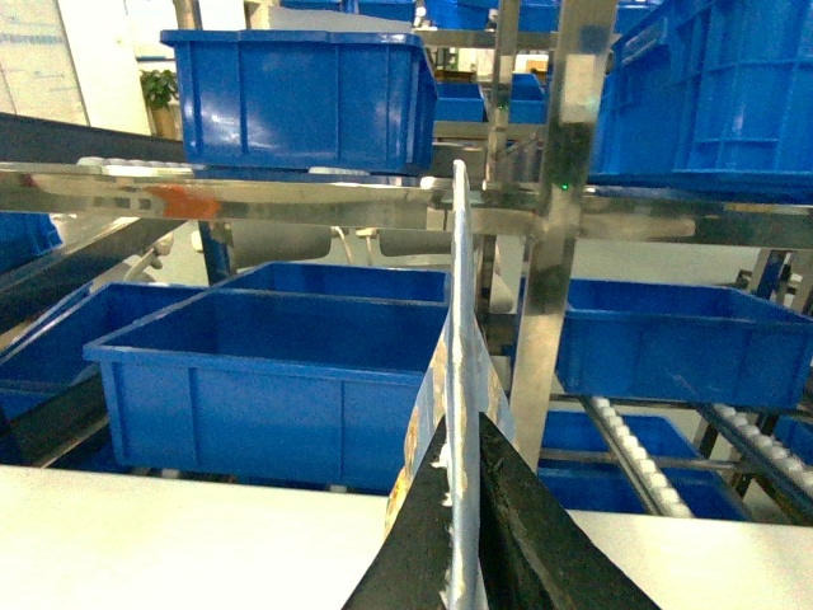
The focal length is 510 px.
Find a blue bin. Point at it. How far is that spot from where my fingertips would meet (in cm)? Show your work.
Where the fingertips would meet: pixel (464, 430), depth: about 10.0 cm
Blue bin: pixel (272, 98), depth: about 69.0 cm
Ahead = object depth - fingertip depth = 69.0 - 10.0 = 59.0 cm
Right of the fingertips: about -20.9 cm
Down from the fingertips: about -31.8 cm
Straight-line distance = sqrt(ahead^2 + right^2 + down^2) = sqrt(59.0^2 + (-20.9)^2 + (-31.8)^2) = 70.2 cm
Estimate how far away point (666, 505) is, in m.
0.653
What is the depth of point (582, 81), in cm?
37.6
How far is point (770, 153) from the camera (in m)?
0.384
